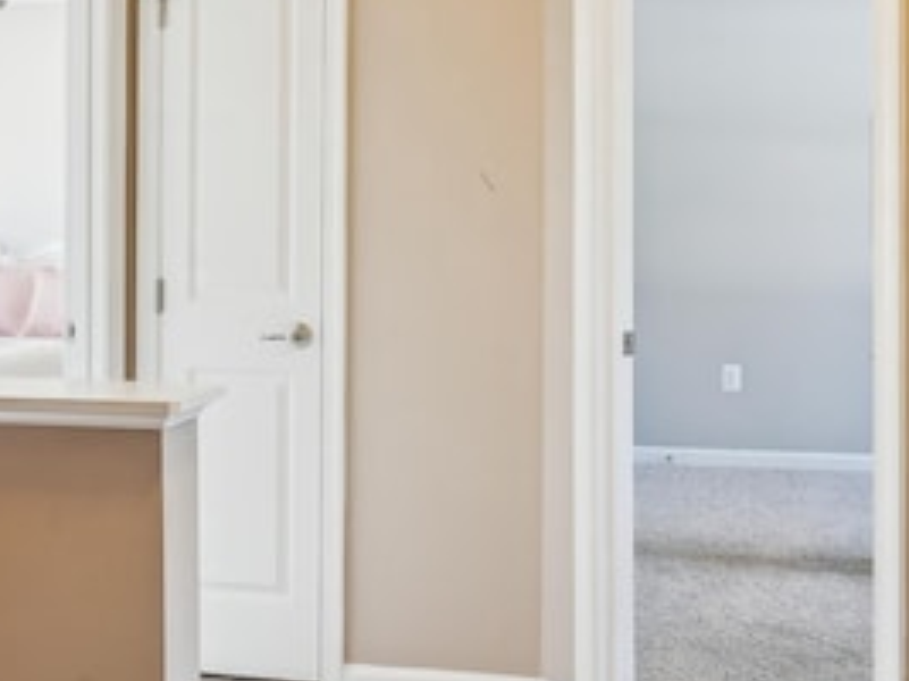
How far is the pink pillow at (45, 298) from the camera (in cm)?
557.0
